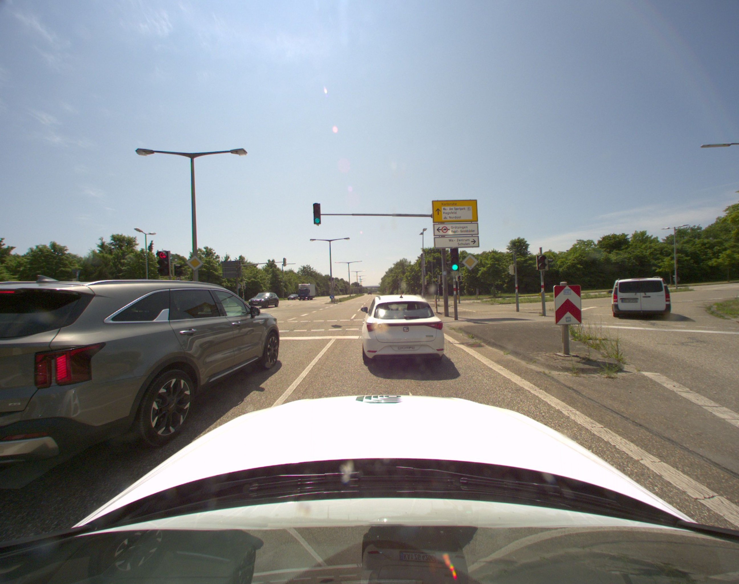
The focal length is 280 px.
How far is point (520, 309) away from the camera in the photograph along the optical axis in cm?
1859

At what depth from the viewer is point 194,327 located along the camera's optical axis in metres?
3.36

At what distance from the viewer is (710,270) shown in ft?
176

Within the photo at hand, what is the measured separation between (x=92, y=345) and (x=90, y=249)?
66.9 metres

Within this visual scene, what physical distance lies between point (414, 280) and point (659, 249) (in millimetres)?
50336

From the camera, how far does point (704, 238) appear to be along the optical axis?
57359mm

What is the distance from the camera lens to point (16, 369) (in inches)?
79.3

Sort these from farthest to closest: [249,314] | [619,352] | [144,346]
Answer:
[619,352] > [249,314] > [144,346]

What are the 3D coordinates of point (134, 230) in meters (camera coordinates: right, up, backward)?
(-21.35, 5.25, -24.55)

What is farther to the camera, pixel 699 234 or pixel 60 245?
pixel 699 234

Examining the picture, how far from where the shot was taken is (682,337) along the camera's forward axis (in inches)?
303

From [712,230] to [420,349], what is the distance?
99.8 m

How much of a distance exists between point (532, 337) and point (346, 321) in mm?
9143

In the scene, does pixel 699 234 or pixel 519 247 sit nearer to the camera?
pixel 519 247

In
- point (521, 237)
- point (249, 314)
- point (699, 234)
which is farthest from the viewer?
point (699, 234)

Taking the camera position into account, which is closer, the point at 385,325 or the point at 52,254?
the point at 385,325

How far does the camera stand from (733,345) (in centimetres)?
665

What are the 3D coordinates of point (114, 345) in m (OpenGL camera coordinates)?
(-2.25, -0.47, -2.39)

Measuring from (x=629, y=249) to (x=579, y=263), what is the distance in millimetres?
12906

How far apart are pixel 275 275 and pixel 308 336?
6774cm

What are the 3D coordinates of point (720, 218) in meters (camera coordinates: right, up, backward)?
(22.45, 4.63, -17.96)

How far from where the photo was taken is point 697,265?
179 ft

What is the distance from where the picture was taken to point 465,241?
15.5m
